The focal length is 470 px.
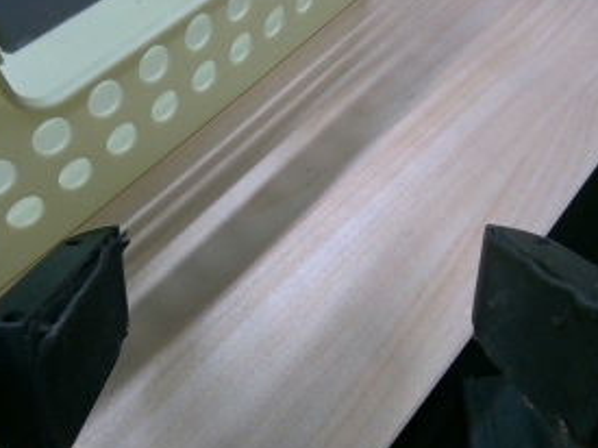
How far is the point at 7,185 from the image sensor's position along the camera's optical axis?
3.88 inches

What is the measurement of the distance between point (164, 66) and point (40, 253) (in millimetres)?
58

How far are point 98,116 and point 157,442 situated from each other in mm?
77

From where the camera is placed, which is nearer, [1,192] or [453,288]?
[1,192]

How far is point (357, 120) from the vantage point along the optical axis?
6.10 inches

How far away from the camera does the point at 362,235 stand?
13.5 centimetres

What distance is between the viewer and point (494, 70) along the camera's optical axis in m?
0.17

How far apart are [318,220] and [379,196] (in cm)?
2.0

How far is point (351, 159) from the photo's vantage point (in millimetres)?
148

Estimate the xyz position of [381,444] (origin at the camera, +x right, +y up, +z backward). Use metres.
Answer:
(0.019, -0.051, -0.110)

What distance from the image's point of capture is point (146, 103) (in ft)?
0.39

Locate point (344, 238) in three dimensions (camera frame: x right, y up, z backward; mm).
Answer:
(13, -4, -135)

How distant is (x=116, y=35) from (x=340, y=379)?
143mm

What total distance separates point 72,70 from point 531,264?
15.7 cm

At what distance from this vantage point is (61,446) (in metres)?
0.06

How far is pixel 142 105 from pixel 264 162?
0.04 m

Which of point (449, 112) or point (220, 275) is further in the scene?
point (449, 112)

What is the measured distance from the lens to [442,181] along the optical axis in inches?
5.70

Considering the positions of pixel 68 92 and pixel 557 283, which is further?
pixel 68 92

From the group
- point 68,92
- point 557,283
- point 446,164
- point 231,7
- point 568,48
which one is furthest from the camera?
point 568,48

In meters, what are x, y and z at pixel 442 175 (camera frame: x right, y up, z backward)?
(0.043, 0.015, -0.146)

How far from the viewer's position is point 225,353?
0.388 feet

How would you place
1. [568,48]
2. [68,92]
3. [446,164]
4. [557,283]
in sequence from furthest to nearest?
1. [568,48]
2. [446,164]
3. [68,92]
4. [557,283]
